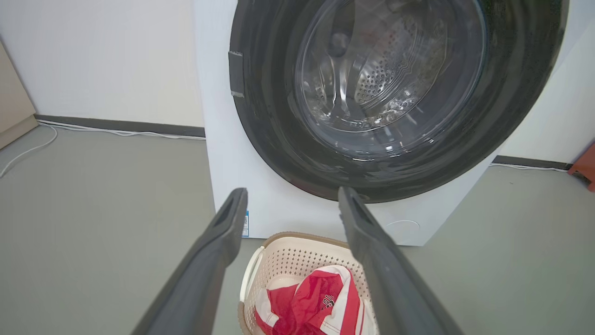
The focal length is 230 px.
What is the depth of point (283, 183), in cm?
50.5
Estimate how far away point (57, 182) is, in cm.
72.7
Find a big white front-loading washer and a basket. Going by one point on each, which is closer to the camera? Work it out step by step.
Big white front-loading washer: at (439, 64), depth ≈ 38.7 cm
Basket: at (292, 254), depth ≈ 54.8 cm
Depths: 38.7 < 54.8
Closer to the camera: big white front-loading washer
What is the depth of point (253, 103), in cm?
36.2
